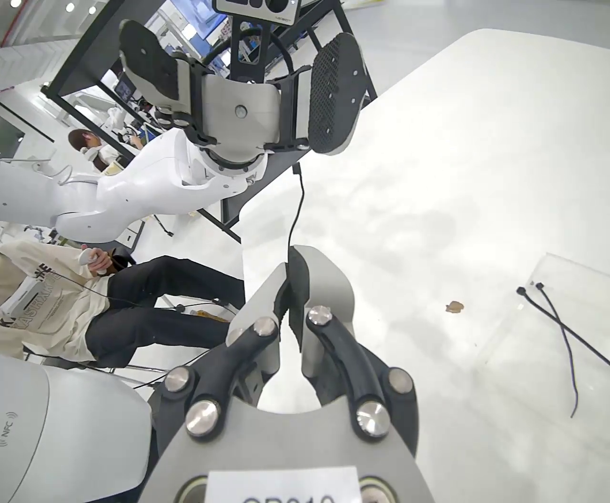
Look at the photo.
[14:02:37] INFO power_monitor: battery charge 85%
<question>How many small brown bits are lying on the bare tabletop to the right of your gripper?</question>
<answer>There is one small brown bit there.</answer>
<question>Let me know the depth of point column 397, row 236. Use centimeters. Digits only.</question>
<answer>27.0</answer>
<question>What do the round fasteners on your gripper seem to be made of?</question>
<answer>They seem to be made of shiny metal.</answer>
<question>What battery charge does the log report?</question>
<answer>85%</answer>
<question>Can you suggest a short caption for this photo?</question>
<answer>A robot gripper reaches over a white table in a busy workspace, with another robot arm opposite.</answer>
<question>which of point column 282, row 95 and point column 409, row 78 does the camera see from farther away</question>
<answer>point column 409, row 78</answer>
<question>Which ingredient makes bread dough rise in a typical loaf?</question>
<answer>Yeast</answer>
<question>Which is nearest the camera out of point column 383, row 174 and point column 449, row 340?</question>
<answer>point column 449, row 340</answer>
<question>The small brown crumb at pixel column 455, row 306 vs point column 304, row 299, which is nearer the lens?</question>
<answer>point column 304, row 299</answer>
